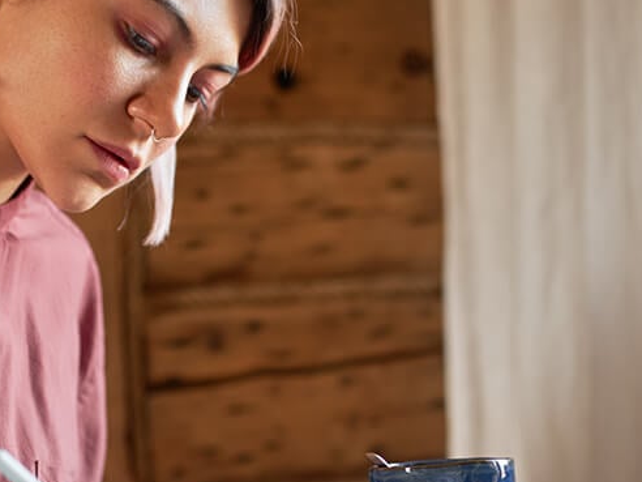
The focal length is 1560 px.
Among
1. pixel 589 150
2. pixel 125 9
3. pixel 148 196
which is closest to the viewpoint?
pixel 125 9

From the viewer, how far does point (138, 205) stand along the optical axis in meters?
2.54

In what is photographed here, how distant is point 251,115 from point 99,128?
144 centimetres

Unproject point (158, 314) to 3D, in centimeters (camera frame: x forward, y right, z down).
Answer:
(261, -27, 12)

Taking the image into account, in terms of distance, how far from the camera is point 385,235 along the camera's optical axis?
110 inches

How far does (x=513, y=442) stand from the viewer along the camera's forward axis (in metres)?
2.71

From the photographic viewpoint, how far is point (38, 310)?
146 centimetres

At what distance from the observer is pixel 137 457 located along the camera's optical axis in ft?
8.49

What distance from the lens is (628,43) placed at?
8.08ft

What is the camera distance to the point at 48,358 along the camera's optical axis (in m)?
1.45

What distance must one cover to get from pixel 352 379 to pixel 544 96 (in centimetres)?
58

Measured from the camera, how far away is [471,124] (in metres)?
2.81

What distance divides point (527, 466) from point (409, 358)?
30cm

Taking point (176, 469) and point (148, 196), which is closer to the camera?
point (148, 196)

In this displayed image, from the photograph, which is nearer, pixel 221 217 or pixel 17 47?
pixel 17 47

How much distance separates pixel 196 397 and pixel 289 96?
21.4 inches

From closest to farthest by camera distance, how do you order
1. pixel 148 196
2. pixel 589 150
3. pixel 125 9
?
pixel 125 9, pixel 148 196, pixel 589 150

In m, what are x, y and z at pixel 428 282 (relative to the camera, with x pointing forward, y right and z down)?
(2.83, 0.19, 0.07)

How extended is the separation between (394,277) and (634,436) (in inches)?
22.1

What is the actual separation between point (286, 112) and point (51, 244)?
1262 millimetres

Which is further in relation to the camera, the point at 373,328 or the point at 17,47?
the point at 373,328

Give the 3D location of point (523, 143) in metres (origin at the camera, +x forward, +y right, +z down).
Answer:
(2.68, 0.34, -0.16)

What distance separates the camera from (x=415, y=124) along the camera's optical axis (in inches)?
112
